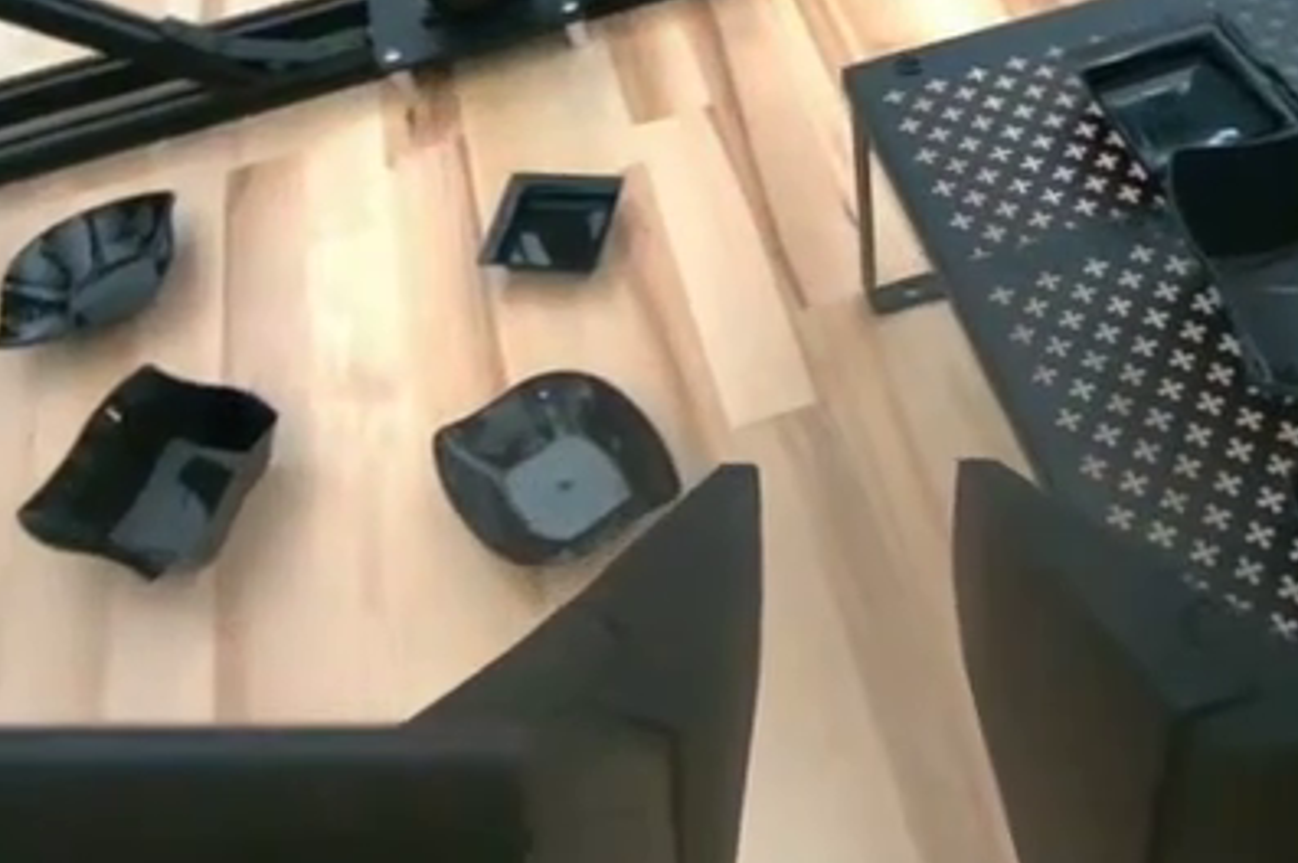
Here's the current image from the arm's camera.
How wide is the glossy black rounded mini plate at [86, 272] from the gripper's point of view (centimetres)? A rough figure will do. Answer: Somewhere near 9 cm.
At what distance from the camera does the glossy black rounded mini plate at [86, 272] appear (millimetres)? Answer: Depth: 537 mm.
